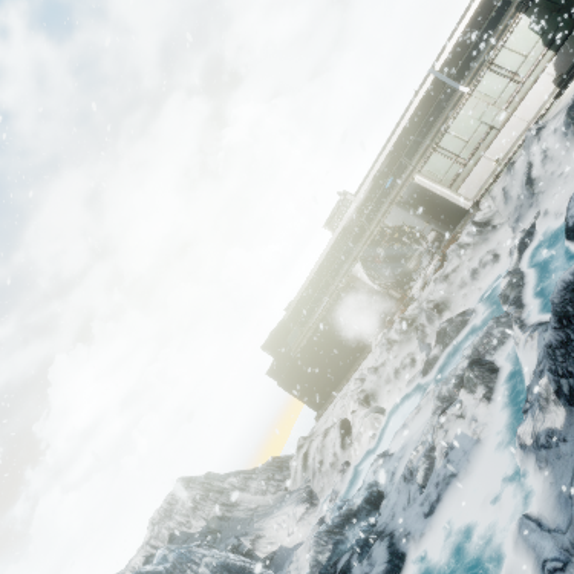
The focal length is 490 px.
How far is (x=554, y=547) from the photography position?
7.70 meters

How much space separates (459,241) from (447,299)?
2.43 meters

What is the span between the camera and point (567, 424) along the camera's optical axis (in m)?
8.77

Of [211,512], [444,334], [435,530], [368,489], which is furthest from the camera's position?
[211,512]

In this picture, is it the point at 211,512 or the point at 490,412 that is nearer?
the point at 490,412

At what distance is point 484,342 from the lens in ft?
46.5

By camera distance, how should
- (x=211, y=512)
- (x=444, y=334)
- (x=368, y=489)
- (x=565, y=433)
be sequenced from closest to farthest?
(x=565, y=433) → (x=368, y=489) → (x=444, y=334) → (x=211, y=512)

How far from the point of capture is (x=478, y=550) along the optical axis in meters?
9.91

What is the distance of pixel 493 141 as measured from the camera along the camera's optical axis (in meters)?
21.3

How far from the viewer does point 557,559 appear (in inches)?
295

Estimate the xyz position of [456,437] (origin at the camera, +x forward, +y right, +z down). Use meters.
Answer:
(12.67, 3.84, 3.44)

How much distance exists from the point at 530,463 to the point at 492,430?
2.07 m

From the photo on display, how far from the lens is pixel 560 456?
28.6ft

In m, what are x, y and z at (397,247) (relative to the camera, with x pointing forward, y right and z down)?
(31.33, 6.44, -2.61)

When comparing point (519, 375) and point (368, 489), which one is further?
point (368, 489)

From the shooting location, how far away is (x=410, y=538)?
12003 mm

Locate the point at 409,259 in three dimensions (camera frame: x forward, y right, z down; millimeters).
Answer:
(31514, 7175, -1870)

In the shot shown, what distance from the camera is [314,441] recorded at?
82.2 ft

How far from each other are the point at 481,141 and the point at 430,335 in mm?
8368

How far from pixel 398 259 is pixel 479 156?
1211cm

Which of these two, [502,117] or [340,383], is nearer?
[502,117]

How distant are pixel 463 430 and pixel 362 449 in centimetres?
825

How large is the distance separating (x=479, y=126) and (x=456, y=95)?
1.65 meters
